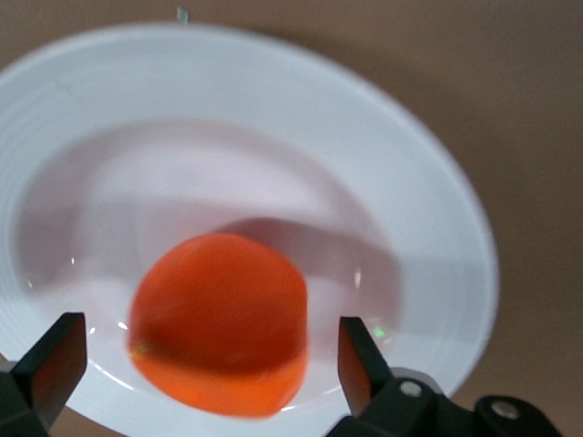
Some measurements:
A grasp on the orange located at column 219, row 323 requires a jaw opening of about 6.7 cm.
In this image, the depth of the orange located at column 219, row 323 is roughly 15.2 cm.
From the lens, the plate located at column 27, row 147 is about 15.1 cm away.
